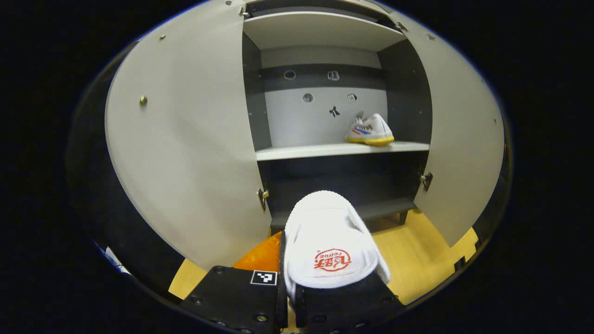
From the viewpoint of this photo, the spot at pixel (x=339, y=61) is 34 centimetres away.
Seen from the camera, the spot at pixel (x=338, y=149) lies at a depth of 25 centimetres.
The spot at pixel (x=321, y=59) lies at roughly 34 centimetres from the camera.
From where the picture was taken, the spot at pixel (x=363, y=150) is about 25 centimetres away.
The spot at pixel (x=314, y=59) lies at roughly 34 centimetres from the camera.
Relative to the camera, the spot at pixel (x=321, y=78) sits at a depth of 37 centimetres.
Looking through the camera, the spot at pixel (x=422, y=160) is about 30 centimetres away.
The distance of the spot at pixel (x=321, y=78) from the spot at pixel (x=422, y=160) is about 40 centimetres.
